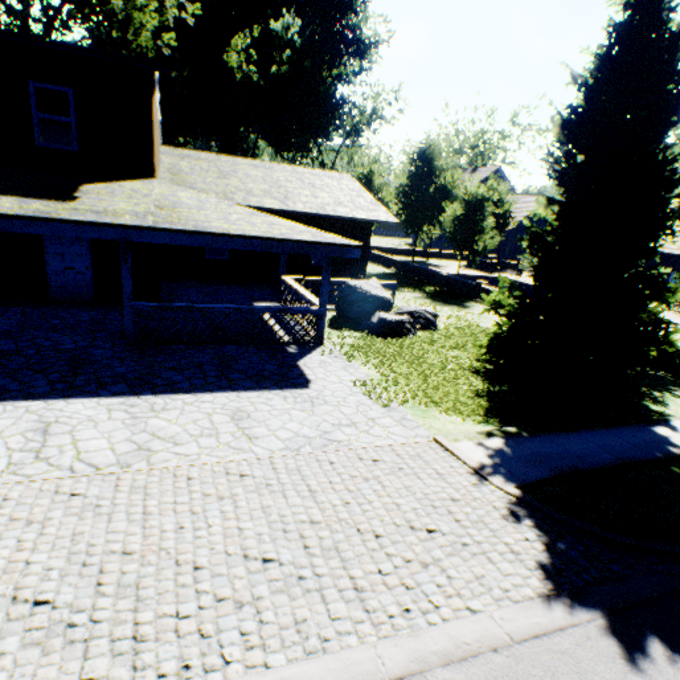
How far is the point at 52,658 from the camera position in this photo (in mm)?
3325

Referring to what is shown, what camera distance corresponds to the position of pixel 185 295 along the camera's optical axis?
1634 centimetres

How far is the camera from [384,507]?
564 centimetres

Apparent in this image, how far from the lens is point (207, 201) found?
12212 mm

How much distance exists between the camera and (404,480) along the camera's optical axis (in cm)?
632

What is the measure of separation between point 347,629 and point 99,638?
2201mm

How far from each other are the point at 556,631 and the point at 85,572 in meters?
4.80

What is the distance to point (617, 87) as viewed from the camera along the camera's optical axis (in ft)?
36.9

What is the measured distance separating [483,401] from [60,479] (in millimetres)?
8139

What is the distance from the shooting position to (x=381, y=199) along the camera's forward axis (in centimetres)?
3733

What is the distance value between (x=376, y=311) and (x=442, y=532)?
10265mm

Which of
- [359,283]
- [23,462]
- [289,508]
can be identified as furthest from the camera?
[359,283]

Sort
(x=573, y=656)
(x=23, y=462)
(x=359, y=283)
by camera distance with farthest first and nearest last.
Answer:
(x=359, y=283) > (x=23, y=462) > (x=573, y=656)

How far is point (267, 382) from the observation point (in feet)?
30.6

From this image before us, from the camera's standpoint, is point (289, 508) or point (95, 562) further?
point (289, 508)

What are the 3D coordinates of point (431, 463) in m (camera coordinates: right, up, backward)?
(1.52, -2.05, -6.90)

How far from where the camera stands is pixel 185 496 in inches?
214

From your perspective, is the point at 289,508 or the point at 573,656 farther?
the point at 289,508

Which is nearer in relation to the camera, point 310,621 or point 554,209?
point 310,621

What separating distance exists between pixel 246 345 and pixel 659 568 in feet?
31.3

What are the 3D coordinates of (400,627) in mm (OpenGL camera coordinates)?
(589, -2815, -3986)

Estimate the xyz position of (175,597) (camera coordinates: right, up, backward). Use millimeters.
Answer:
(-1604, -2511, -3971)

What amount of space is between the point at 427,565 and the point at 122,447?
473cm
